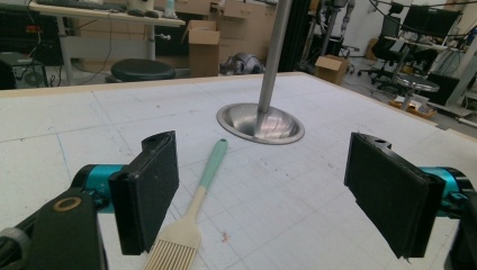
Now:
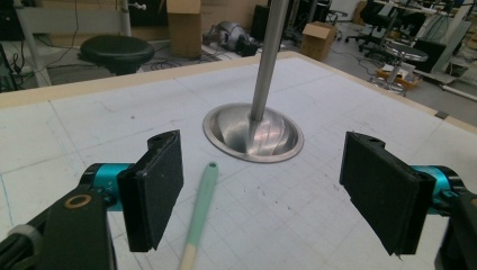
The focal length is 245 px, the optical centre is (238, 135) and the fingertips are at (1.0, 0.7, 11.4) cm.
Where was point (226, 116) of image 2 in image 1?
[237, 110]
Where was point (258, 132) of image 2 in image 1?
[265, 123]
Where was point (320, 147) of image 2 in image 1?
[319, 138]
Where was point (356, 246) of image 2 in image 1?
[343, 205]
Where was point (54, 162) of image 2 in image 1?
[96, 129]
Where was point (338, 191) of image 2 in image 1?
[332, 168]
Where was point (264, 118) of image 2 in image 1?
[271, 113]
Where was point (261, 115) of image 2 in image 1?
[267, 108]
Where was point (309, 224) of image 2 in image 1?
[304, 186]
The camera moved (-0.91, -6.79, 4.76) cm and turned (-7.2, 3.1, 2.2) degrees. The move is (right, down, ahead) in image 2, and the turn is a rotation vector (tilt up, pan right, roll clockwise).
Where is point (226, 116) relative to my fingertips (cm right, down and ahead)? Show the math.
Match in image 1: (237, 110)
Lens distortion: small
Corrected for the turn = (237, 110) rotated by (7.2, -3.1, -2.2) degrees = (222, 79)
Shift in y = 79 - 116 = -37 px
Pixels from centre = 79 - 135 = -56 px
Depth = (focal length · move down - pixels from centre · move ahead) / shift = (245 · (-6.79) - (-56) · 4.76) / (-37) = (-1663.55 - (-266.56)) / (-37) = -1396.99 / (-37) = 37.8 cm
Right of the camera = (x - centre x) · depth / focal length = (226 - 238) · 37.8 / 245 = -1.9 cm
Down from the camera = (y - centre y) · depth / focal length = (116 - 135) · 37.8 / 245 = -2.9 cm
Offset = (right, down, depth) - fingertips = (-1.9, -2.9, 37.8) - (1.0, 0.7, 11.4) = (-2.9, -3.6, 26.4) cm
Is that point where the fingertips would close? no
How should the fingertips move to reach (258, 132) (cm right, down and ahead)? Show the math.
Match in image 1: (265, 123)
Lens distortion: small
Corrected for the turn = (265, 123) rotated by (7.2, -3.1, -2.2) degrees = (251, 91)
Shift in y = 91 - 132 = -41 px
Pixels from centre = 91 - 135 = -44 px
Depth = (focal length · move down - pixels from centre · move ahead) / shift = (245 · (-6.79) - (-44) · 4.76) / (-41) = (-1663.55 - (-209.44)) / (-41) = -1454.11 / (-41) = 35.5 cm
Right of the camera = (x - centre x) · depth / focal length = (258 - 238) · 35.5 / 245 = 2.9 cm
Down from the camera = (y - centre y) · depth / focal length = (132 - 135) · 35.5 / 245 = -0.4 cm
Offset = (right, down, depth) - fingertips = (2.9, -0.4, 35.5) - (1.0, 0.7, 11.4) = (1.9, -1.1, 24.1) cm
Is that point where the fingertips would close? no
